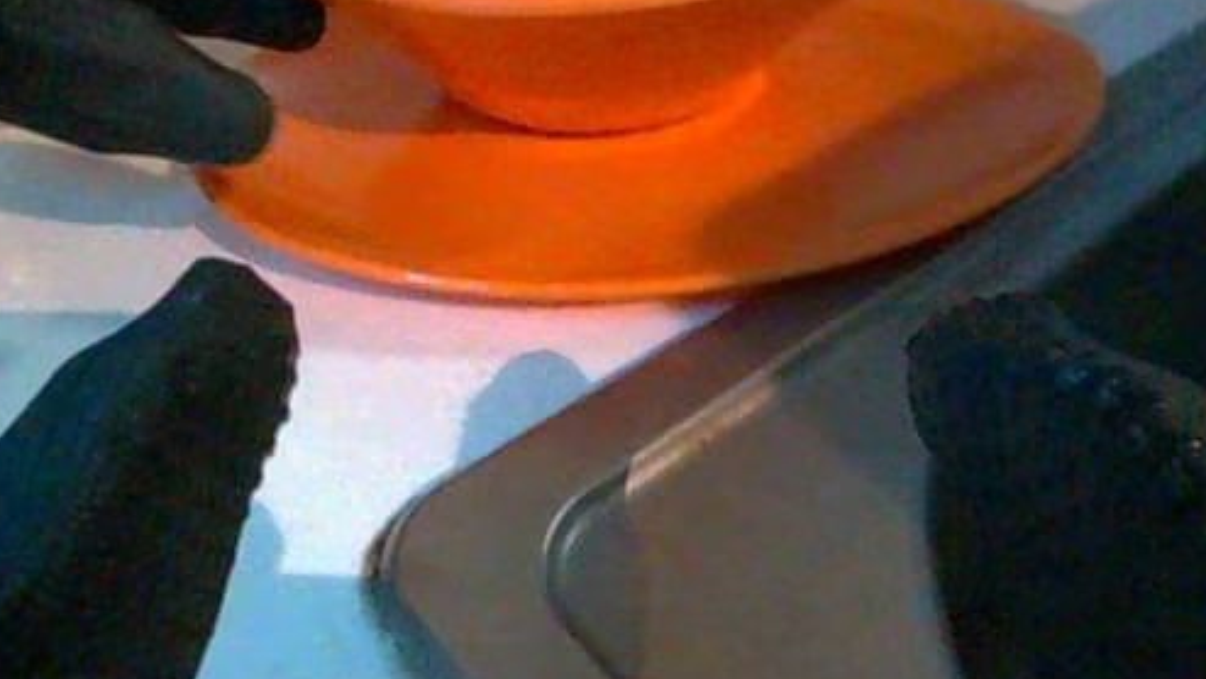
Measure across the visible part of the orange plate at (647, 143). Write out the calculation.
Physical size ≈ 20.7 cm
Edge pixels: (201, 177), (1097, 110)
Apparent size = sqrt((1097 - 201)^2 + (177 - 110)^2) = 899 px
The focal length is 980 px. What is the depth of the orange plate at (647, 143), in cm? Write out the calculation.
Depth = focal length * physical size / apparent size = 980 * 20.7 / 899 = 22.6 cm
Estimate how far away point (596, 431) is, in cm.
17.9
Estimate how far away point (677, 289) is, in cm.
19.0
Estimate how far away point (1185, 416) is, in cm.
7.0
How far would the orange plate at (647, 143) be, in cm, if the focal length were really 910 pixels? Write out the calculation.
Depth = focal length * physical size / apparent size = 910 * 20.7 / 899 = 21.0 cm
